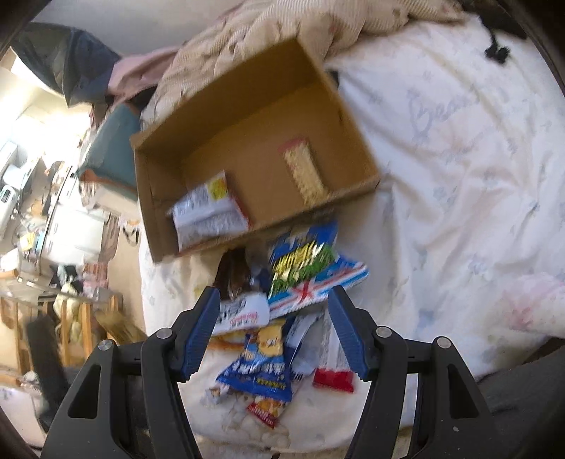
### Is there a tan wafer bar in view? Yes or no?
yes

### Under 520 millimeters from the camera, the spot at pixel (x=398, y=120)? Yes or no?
yes

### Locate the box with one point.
(x=357, y=176)

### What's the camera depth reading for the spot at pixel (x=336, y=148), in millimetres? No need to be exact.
around 249 millimeters

